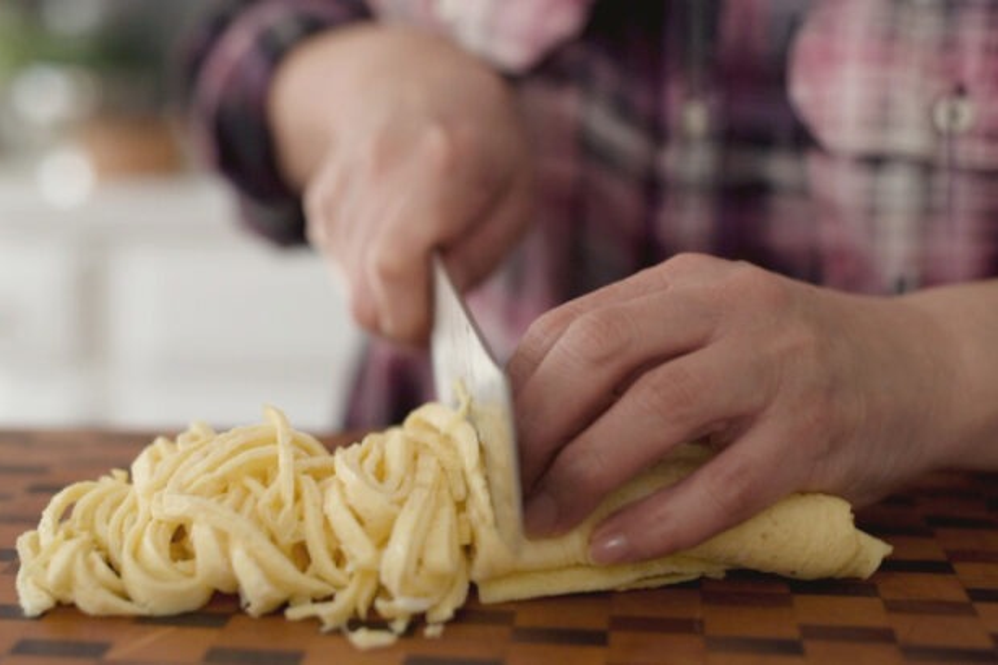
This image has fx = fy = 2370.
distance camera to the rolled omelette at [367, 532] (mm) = 718
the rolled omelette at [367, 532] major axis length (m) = 0.261
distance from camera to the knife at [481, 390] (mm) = 714
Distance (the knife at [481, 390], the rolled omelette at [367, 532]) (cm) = 5.5
